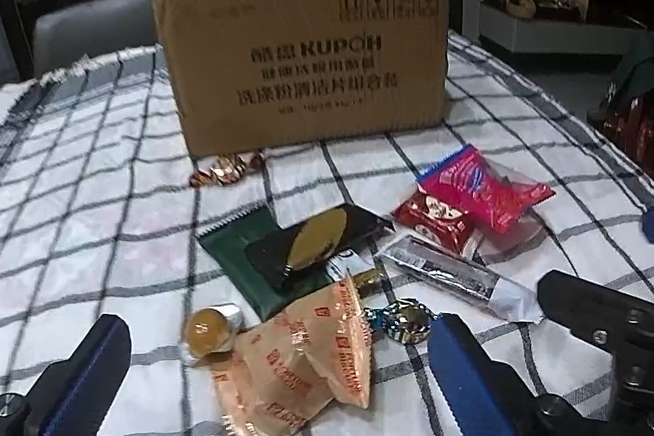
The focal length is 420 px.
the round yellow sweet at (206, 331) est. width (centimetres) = 3.2
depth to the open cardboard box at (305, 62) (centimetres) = 31.5
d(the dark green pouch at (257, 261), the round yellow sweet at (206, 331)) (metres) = 0.052
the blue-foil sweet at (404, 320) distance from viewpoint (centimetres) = 19.8
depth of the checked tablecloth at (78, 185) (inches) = 14.3
